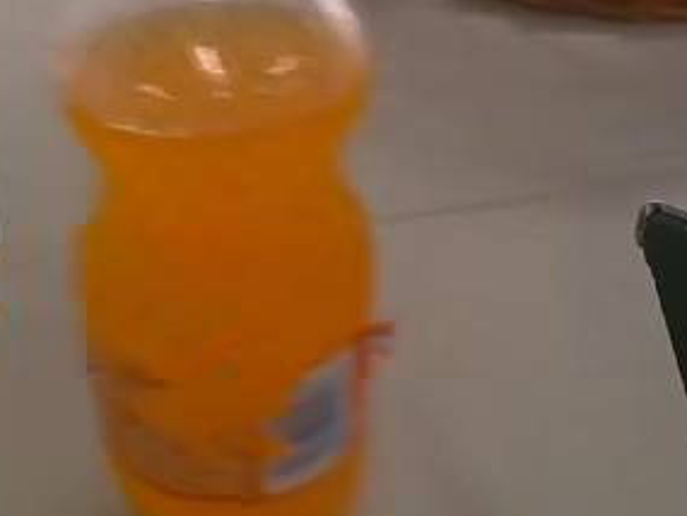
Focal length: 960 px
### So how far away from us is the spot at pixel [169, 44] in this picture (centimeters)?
14.0

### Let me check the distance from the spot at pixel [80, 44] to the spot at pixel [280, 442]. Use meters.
0.076

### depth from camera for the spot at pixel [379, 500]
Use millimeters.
199

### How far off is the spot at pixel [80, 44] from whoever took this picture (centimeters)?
14.6

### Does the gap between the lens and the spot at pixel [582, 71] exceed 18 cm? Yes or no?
yes

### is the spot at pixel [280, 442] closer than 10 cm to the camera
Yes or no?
no

